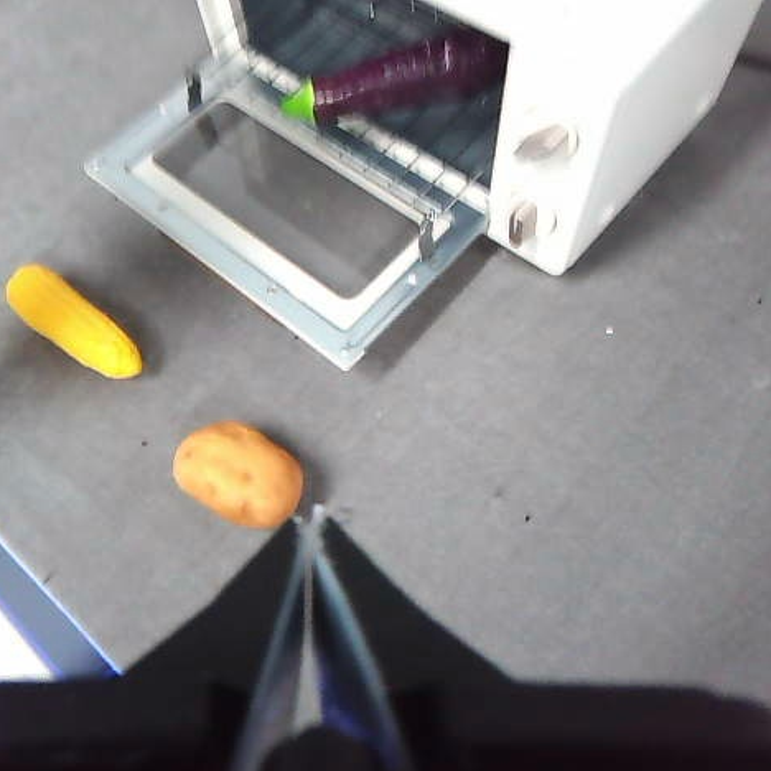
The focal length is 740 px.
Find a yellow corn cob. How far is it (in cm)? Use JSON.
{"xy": [73, 320], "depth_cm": 56.0}
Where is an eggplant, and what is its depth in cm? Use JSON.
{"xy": [397, 76], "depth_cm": 52.5}
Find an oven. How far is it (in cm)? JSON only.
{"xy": [630, 98], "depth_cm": 40.5}
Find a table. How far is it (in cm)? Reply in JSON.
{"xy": [630, 412], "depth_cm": 52.3}
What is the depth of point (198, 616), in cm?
9.3
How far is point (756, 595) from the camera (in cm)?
46.5
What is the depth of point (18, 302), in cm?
57.9
